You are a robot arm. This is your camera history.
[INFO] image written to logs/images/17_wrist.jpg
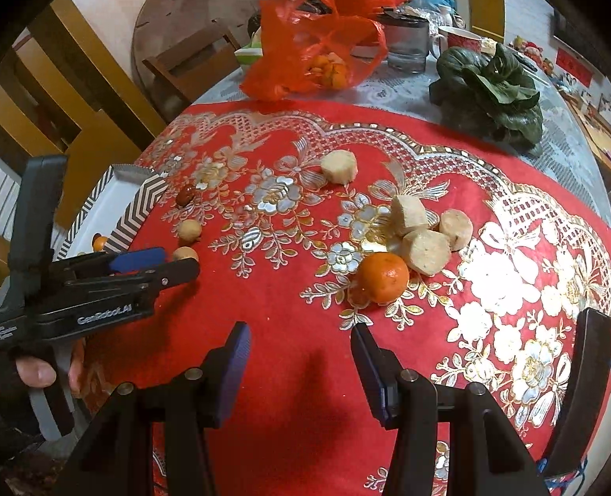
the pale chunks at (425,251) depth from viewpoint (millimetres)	148
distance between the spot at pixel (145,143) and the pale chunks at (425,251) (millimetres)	1000
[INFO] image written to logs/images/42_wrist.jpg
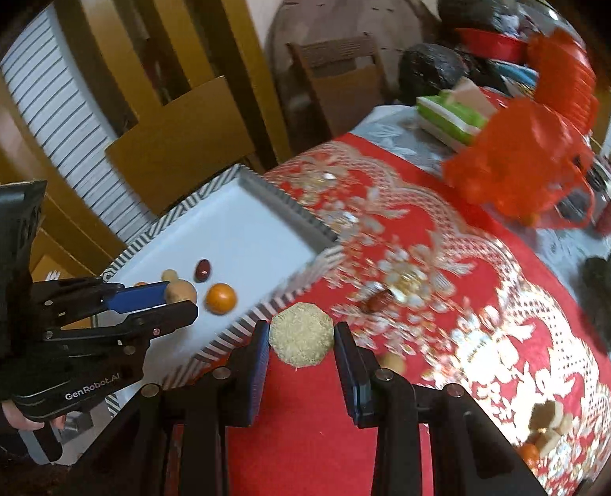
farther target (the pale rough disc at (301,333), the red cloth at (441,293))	red cloth
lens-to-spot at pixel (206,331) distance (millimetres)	234
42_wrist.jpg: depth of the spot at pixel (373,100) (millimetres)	779
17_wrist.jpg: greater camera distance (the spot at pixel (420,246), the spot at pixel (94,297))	spot at pixel (420,246)
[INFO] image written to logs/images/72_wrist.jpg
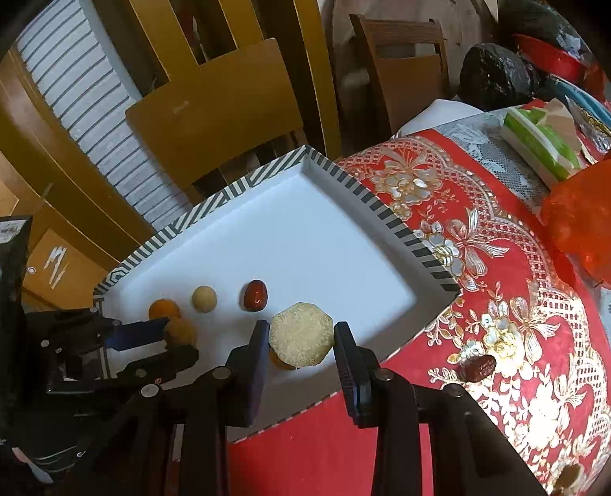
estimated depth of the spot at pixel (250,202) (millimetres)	278
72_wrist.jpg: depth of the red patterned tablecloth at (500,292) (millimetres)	172
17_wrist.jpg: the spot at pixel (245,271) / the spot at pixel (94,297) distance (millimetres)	127
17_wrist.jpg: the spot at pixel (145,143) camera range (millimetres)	727
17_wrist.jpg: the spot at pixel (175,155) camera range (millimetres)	336
